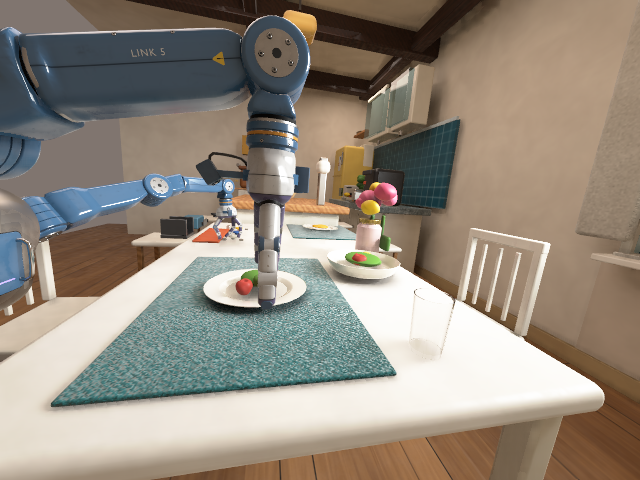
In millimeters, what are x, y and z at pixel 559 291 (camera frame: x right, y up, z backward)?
(1770, -381, -1836)

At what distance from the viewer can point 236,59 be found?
9.55 inches

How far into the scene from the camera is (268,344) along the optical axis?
440 millimetres

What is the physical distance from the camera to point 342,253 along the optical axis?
99.3 centimetres

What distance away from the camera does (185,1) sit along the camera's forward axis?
2.61 m

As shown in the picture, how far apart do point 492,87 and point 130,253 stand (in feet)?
15.66

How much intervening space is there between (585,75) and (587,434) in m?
2.22

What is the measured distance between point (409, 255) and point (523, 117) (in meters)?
1.76

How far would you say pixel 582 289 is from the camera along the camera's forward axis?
170.3 cm

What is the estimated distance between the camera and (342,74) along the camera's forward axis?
4.46 m

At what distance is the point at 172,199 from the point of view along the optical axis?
15.323 feet

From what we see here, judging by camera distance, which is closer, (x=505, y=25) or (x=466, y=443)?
(x=466, y=443)

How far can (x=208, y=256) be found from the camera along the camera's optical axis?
0.96 meters

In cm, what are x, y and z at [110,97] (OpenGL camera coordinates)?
(-19.4, 13.2, -23.0)

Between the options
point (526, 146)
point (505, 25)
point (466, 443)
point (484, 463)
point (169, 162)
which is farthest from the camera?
point (169, 162)

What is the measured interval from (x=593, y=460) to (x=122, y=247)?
4996 mm

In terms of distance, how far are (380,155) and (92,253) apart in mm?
4758

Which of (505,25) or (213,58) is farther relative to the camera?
(505,25)

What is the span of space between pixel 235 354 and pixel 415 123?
11.210 ft

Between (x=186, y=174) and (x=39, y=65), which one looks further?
(x=186, y=174)

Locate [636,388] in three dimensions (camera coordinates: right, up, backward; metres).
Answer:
(1.814, -0.851, -1.423)

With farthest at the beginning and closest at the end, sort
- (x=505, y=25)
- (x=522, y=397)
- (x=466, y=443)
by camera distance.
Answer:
(x=505, y=25), (x=466, y=443), (x=522, y=397)

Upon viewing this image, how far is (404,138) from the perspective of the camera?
3.87 m
